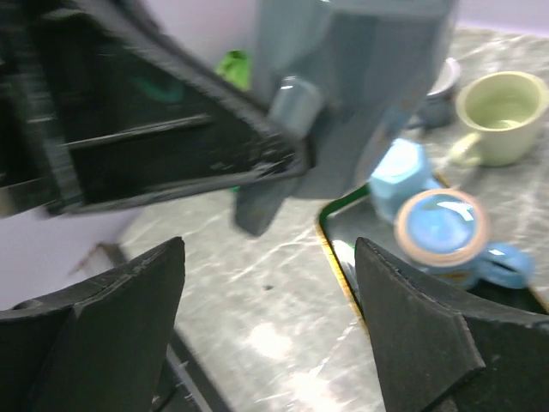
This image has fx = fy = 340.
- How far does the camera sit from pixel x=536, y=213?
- 401 mm.
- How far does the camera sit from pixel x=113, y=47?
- 109 mm.
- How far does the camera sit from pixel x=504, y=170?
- 439 mm.
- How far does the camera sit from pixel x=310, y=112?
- 115 mm.
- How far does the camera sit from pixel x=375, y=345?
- 113 mm.
